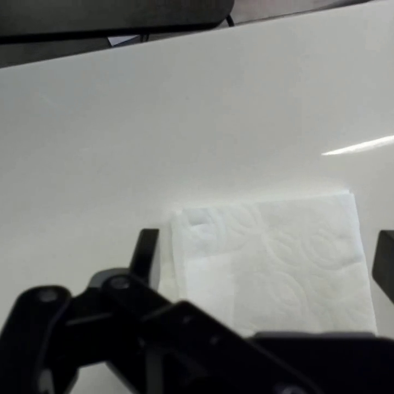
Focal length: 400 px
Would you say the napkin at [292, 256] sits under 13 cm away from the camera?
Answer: Nope
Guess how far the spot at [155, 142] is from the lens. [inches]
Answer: ~9 in
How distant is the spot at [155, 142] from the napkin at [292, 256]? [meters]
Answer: ~0.11 m
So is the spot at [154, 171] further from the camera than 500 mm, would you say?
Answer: Nope
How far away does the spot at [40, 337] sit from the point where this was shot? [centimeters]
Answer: ~9 cm
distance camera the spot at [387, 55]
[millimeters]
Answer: ~272 mm
